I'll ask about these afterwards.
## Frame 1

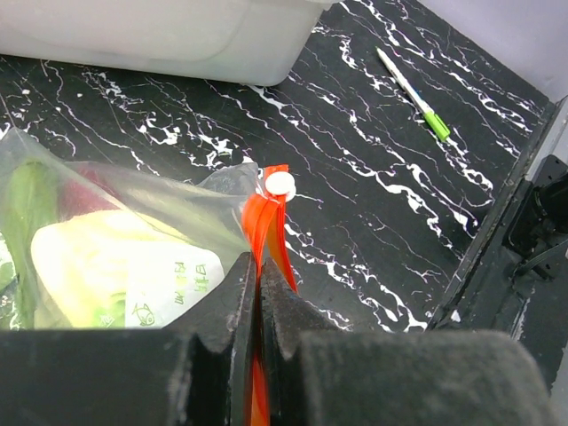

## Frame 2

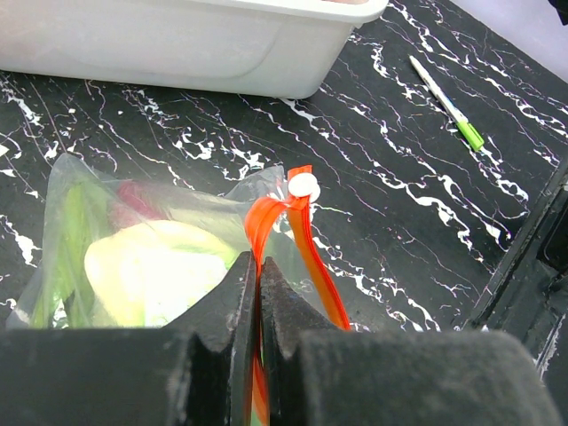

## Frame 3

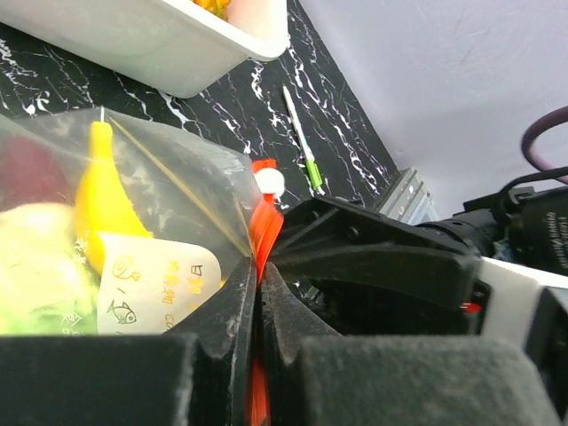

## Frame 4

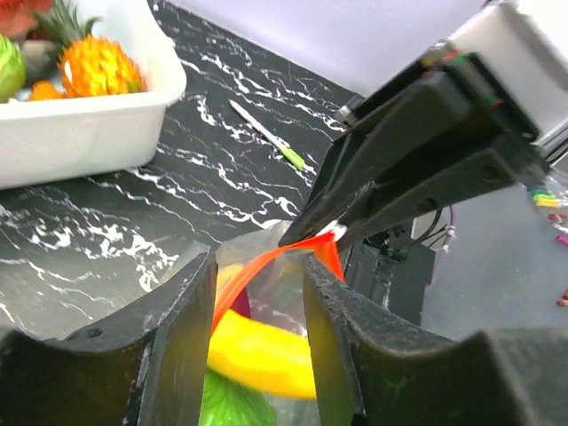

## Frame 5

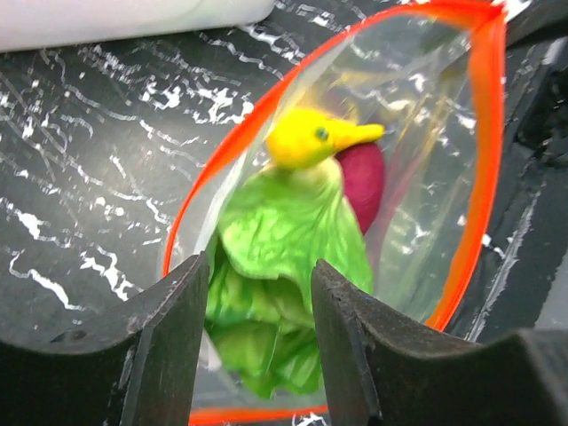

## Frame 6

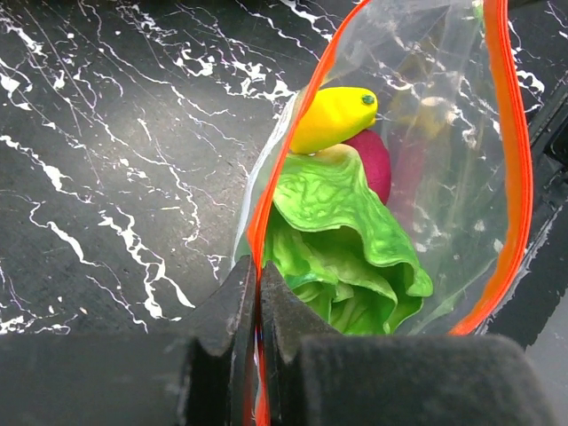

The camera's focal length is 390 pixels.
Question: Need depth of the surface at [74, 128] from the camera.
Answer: ~0.374 m.

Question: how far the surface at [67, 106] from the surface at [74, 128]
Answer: ~0.024 m.

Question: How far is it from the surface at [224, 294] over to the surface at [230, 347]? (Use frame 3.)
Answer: ~0.037 m.

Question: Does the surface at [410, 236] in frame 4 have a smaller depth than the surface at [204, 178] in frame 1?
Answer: No.

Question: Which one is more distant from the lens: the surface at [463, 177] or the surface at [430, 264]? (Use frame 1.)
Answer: The surface at [463, 177].

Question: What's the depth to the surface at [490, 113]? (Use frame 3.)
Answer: ~0.692 m.

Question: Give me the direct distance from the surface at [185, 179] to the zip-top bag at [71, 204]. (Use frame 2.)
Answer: ~0.109 m.

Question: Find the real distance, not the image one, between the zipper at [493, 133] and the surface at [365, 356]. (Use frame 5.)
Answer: ~0.124 m.

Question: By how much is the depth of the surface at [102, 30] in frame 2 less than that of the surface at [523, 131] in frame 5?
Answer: 0.125 m.

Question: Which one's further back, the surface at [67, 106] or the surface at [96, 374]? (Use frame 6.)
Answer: The surface at [67, 106].

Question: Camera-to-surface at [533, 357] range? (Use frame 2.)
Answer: ~0.396 m.

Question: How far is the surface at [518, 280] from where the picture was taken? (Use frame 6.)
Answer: ~0.418 m.

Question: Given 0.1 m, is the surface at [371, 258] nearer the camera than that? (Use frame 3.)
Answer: No.

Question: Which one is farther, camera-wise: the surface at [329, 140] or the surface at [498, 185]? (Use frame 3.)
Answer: The surface at [498, 185].

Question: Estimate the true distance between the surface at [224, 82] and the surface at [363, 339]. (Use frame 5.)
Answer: ~0.400 m.

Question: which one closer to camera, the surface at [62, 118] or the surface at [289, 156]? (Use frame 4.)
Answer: The surface at [62, 118].

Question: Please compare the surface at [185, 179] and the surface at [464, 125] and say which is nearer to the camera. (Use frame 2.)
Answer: The surface at [185, 179].

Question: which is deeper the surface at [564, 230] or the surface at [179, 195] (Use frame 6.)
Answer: The surface at [564, 230].

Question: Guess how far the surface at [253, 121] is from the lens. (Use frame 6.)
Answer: ~0.406 m.

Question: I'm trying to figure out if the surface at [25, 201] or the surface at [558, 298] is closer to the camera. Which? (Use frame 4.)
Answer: The surface at [25, 201].

